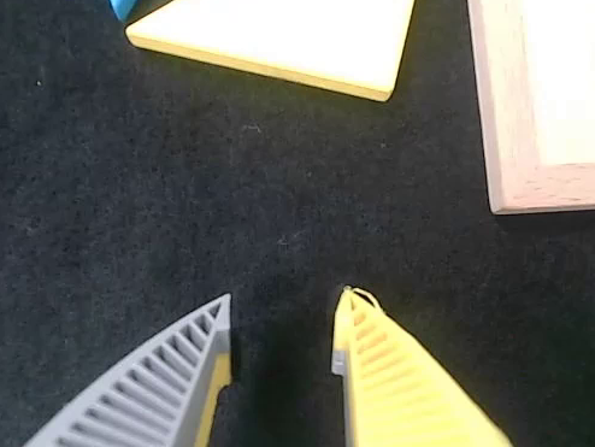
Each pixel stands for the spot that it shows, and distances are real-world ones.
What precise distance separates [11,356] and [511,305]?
123 mm

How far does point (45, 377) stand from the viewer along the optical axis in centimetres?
13.0

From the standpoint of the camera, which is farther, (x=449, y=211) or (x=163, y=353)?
(x=449, y=211)

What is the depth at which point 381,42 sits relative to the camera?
0.14 m

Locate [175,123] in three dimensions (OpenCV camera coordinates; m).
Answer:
(-0.031, -0.026, 0.140)

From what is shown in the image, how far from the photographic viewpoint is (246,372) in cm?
13.2

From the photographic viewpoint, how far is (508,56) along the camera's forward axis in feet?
0.47

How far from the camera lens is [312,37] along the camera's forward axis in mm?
141

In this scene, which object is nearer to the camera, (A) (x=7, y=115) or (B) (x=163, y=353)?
(B) (x=163, y=353)

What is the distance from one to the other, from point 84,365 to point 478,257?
0.329ft

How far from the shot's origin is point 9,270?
13.3 centimetres

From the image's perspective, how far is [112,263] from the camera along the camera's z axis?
13.5 centimetres

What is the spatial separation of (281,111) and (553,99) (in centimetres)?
6.8

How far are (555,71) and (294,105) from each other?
0.07 m

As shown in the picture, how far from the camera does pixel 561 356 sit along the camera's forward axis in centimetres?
13.6

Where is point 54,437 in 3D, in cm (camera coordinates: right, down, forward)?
(-3.7, 3.3, 8.1)

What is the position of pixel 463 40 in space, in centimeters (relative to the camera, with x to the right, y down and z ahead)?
(4.3, -4.7, 14.6)

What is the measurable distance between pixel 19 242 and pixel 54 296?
0.02m

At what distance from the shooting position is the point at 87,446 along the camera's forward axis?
0.263 ft

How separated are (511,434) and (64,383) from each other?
10.7cm

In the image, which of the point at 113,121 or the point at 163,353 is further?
the point at 113,121
